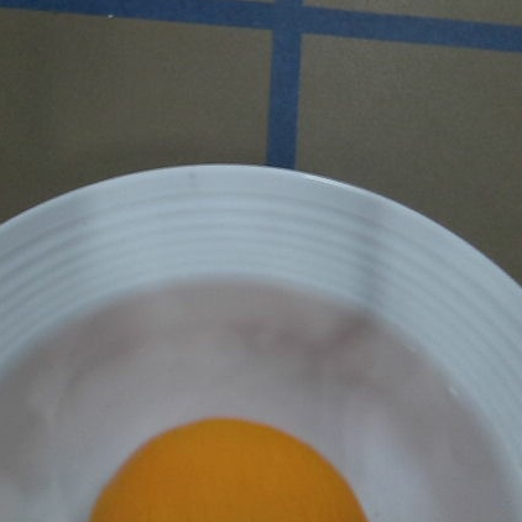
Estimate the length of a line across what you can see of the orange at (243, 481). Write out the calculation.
Physical size ≈ 6.7 cm
Edges: (110, 481), (345, 481)
Size in pixels = 345 - 110 = 235 px
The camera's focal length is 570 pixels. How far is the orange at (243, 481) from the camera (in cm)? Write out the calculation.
Depth = focal length * physical size / size in pixels = 570 * 6.7 / 235 = 16.3 cm
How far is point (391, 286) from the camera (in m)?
0.160
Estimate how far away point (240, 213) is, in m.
0.159
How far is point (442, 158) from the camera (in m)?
0.194
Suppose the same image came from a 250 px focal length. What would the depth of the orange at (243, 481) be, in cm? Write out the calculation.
Depth = focal length * physical size / size in pixels = 250 * 6.7 / 235 = 7.1 cm
